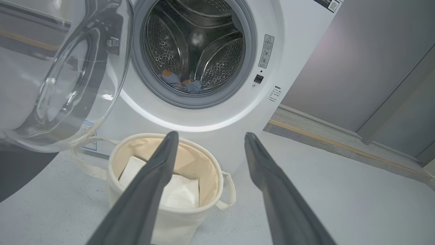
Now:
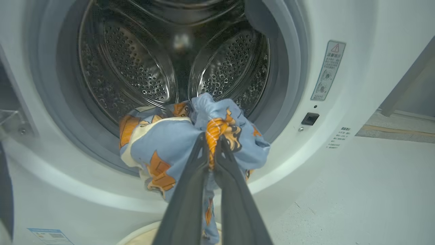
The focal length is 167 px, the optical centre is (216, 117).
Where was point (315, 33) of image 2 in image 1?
[257, 28]
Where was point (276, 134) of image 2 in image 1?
[239, 85]
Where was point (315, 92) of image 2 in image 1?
[260, 62]
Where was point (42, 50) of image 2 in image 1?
[143, 11]
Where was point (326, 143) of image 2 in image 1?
[268, 97]
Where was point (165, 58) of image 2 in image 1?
[185, 47]
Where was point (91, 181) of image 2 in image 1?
[130, 93]
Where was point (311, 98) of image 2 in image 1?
[258, 65]
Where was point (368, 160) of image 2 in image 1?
[334, 170]
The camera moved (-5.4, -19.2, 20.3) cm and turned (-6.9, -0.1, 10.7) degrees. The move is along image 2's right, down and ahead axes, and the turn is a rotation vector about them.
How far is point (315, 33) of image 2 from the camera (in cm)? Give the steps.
Match in image 1: (257, 28)
Lens distortion: small
Without the rotation = (257, 28) rotated by (6.9, 0.1, -10.7) degrees = (240, -7)
Shift in x = 240 - 315 = -75 px
Pixels from centre = 240 - 216 = 24 px
Depth = (focal length * move right - pixels from centre * move ahead) / shift = (167 * (-5.4) - 24 * 20.3) / (-75) = (-901.8 - 487.2) / (-75) = -1389 / (-75) = 18.5 cm
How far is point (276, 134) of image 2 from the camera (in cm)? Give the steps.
Match in image 1: (239, 85)
Lens distortion: small
Without the rotation = (239, 85) rotated by (6.9, 0.1, -10.7) degrees = (232, 60)
Shift in y = 60 - 134 = -74 px
Pixels from centre = 60 - 117 = -57 px
Depth = (focal length * move down - pixels from centre * move ahead) / shift = (167 * (-19.2) - (-57) * 20.3) / (-74) = (-3206.4 - (-1157.1)) / (-74) = -2049.3 / (-74) = 27.7 cm
